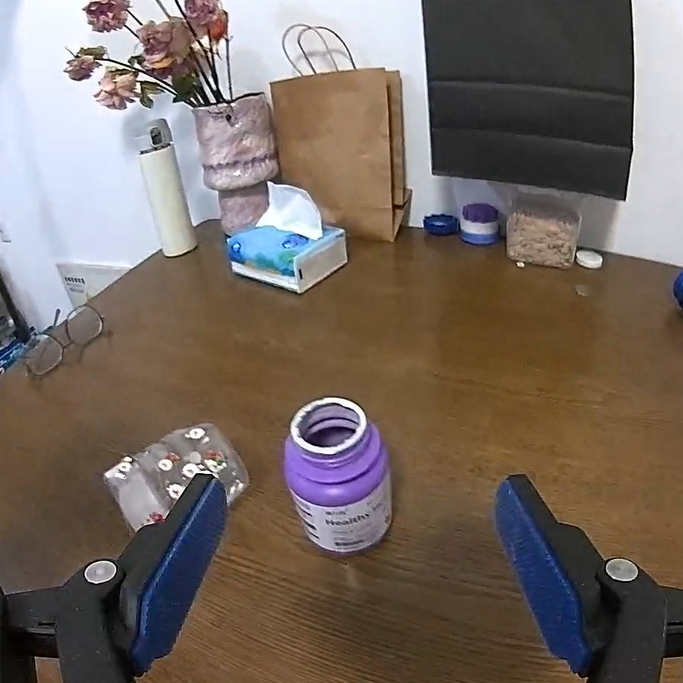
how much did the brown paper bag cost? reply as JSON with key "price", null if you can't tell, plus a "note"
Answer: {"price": null, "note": "can't tell the price from the photo"}
will need to grip the open purple bottle near (340,485), how wide is it
Measure in cm. Round it. Write numbers in words.
Answer: Six centimetres.
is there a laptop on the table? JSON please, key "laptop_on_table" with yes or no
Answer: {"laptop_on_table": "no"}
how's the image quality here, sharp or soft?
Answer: a bit soft and grainy
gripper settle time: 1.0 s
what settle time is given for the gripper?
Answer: 1.0 s
